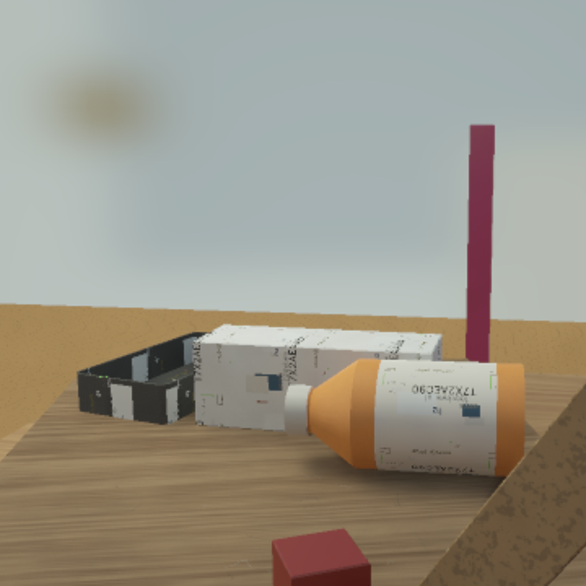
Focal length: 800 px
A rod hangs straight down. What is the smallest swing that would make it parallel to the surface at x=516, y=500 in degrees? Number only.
0
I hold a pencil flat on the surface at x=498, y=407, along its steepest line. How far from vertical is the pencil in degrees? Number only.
30
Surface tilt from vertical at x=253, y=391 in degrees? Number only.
0
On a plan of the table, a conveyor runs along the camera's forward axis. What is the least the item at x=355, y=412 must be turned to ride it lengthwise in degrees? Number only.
77
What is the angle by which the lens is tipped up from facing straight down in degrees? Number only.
80
